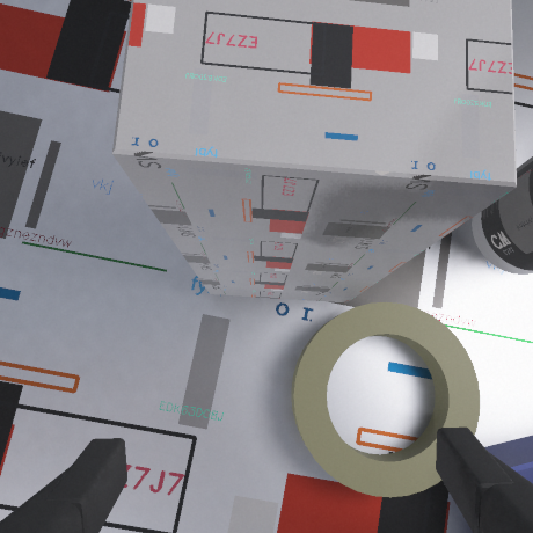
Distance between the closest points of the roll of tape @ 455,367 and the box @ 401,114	0.6 cm
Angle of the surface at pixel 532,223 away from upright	0°
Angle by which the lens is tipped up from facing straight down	11°
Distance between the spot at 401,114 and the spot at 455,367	22.5 cm
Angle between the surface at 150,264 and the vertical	90°
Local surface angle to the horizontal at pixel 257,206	90°
